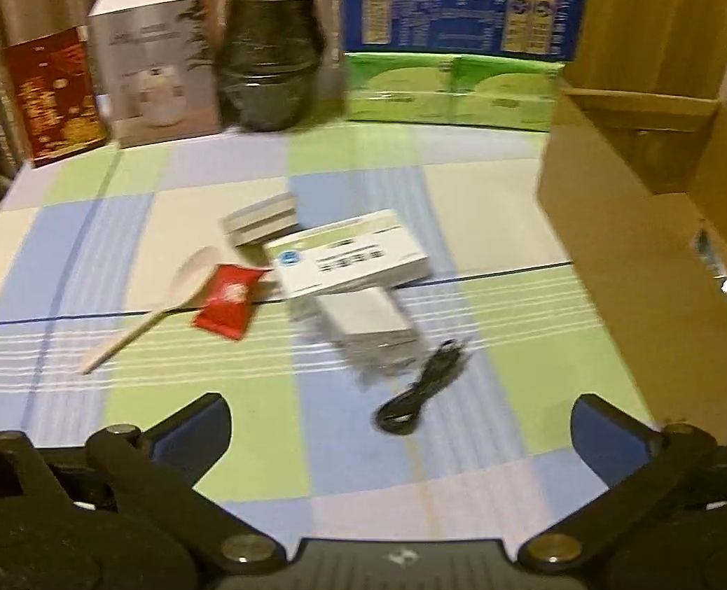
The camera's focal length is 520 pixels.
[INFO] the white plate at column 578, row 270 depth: White plate not visible.
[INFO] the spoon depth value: 0.422 metres.
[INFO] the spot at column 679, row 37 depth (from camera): 0.772 metres.
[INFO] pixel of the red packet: column 227, row 299
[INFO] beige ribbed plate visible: N.
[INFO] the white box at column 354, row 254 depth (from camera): 0.427 metres.
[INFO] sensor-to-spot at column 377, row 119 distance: 0.614 metres.
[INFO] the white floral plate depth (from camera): Not in view.
